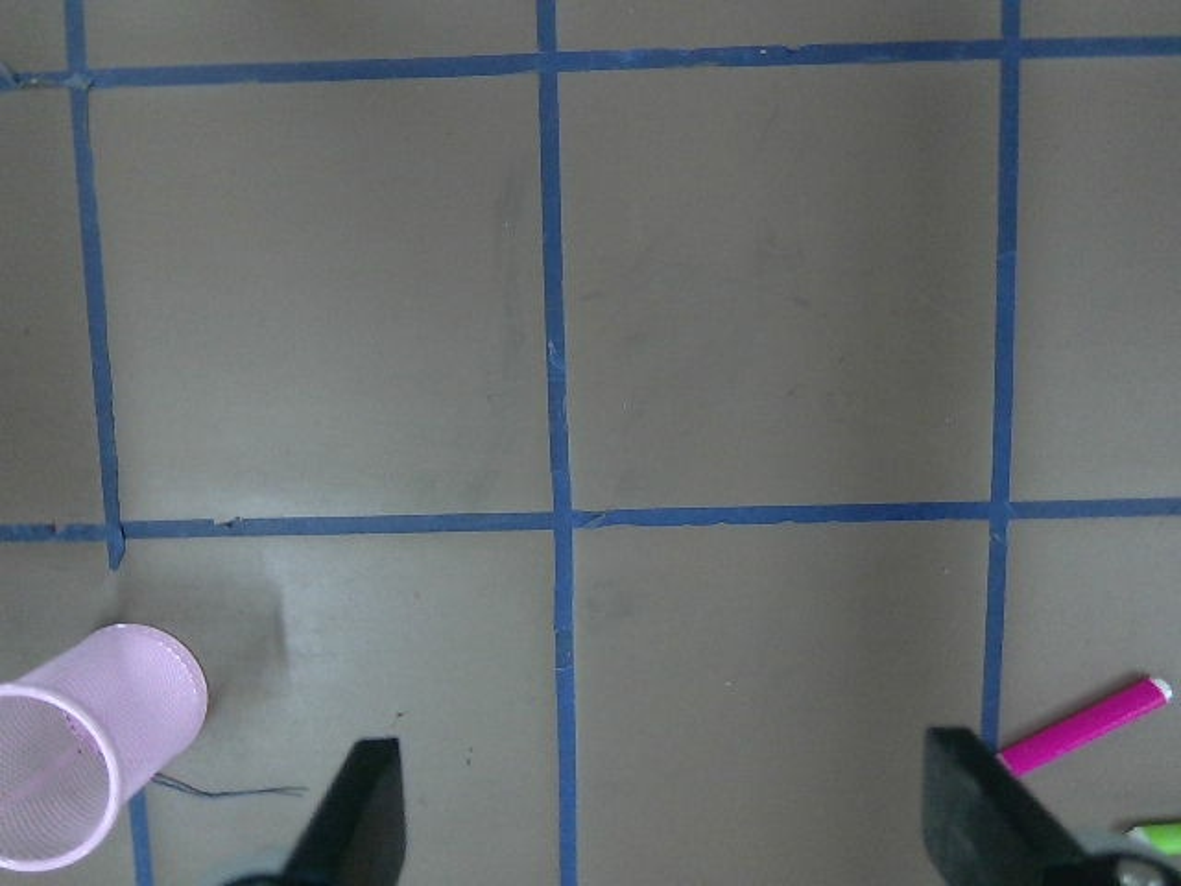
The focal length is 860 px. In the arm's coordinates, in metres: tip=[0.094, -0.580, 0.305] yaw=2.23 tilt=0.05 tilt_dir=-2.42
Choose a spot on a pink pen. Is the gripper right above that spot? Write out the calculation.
Pink pen: at (1150, 693)
Spot straight below the gripper: (620, 515)
Gap right in the picture ≈ 0.289 m
Gap up in the picture ≈ -0.105 m
Picture right, in the arm's axes = (cos(yaw), sin(yaw)) = (cos(2.23), sin(2.23)) = (-0.612, 0.790)
Picture up, in the arm's axes = (-sin(yaw), cos(yaw)) = (-0.790, -0.612)
Move = gap right × picture right + gap up × picture up = 0.289 × (-0.612, 0.790) + (-0.105) × (-0.790, -0.612) = (-0.094, 0.293) m
New position = tip + move = (0.094, -0.580) + (-0.094, 0.293) = (0.000, -0.287) m
Length of the move = √((-0.094)² + 0.293²) = 0.308 m
Lined up (within 0.02 m)? 0.308 ≥ 0.02, so no
